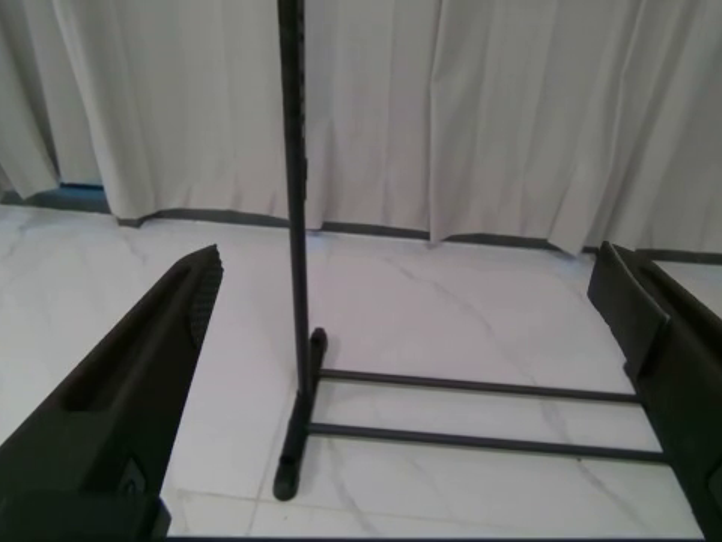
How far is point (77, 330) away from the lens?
114.1 centimetres

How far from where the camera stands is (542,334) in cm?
119.8

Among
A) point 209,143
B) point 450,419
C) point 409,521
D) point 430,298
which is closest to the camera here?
point 409,521

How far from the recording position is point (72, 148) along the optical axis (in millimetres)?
1501

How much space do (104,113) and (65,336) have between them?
0.629 metres

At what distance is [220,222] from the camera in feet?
5.204

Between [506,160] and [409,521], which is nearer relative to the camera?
[409,521]

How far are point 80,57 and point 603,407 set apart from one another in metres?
1.499

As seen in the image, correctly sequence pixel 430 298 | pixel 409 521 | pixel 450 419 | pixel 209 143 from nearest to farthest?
pixel 409 521 → pixel 450 419 → pixel 430 298 → pixel 209 143

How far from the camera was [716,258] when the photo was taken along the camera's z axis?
1.492m

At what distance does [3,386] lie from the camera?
3.250 feet

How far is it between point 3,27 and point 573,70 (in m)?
1.535

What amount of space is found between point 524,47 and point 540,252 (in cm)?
60.0

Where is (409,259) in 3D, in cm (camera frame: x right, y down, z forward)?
(14.6, -3.2, 145.2)

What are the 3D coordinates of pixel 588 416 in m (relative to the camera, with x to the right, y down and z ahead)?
(0.466, 0.298, 0.986)

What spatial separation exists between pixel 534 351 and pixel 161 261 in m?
1.021

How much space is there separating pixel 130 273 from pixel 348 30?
0.878 m

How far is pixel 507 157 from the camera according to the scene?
4.717ft

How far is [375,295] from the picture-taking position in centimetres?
130.9

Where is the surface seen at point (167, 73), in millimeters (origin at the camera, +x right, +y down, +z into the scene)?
(-544, -557, 1380)

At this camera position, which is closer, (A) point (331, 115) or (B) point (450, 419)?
(B) point (450, 419)

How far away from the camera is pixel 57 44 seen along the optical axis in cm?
131.1

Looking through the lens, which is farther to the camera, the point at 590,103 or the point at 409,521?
the point at 590,103
